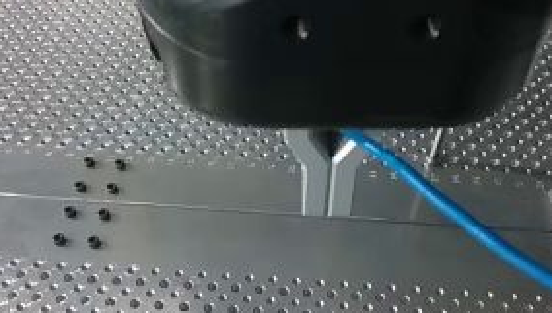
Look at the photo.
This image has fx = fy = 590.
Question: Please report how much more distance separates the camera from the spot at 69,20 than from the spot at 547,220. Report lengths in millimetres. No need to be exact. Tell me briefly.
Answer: 194 mm more distance.

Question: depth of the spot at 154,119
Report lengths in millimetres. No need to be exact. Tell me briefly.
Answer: That's 621 mm.

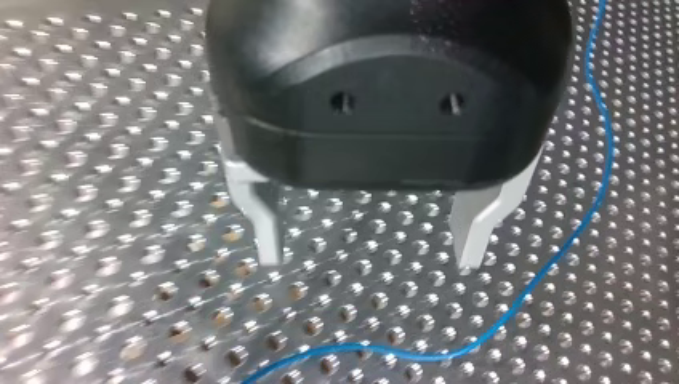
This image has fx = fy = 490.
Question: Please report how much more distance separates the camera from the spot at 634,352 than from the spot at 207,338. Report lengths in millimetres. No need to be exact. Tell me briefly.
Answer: 67 mm more distance.

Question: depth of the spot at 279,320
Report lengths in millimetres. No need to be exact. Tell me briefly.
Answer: That's 240 mm.

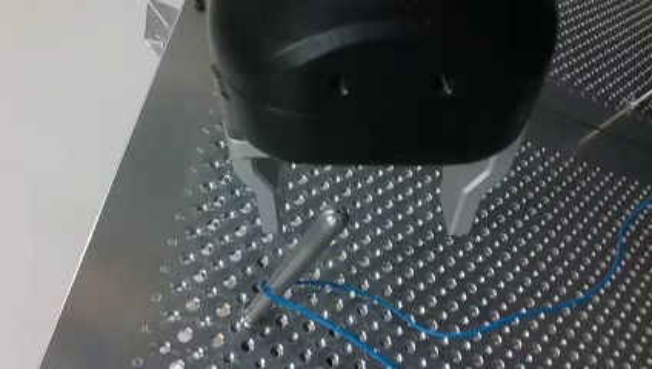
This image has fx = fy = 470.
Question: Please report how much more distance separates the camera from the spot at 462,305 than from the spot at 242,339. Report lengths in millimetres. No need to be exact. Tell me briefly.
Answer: 78 mm more distance.

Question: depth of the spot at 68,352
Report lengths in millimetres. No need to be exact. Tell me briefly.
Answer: That's 268 mm.

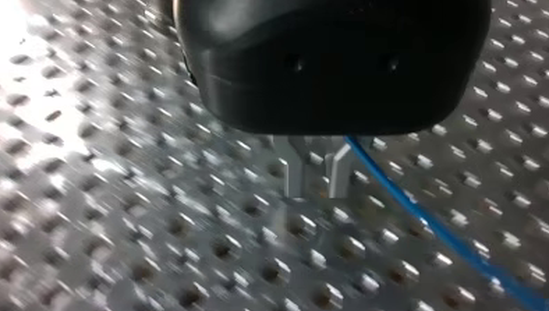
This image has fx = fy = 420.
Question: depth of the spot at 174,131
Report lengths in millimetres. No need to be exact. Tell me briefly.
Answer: That's 185 mm.

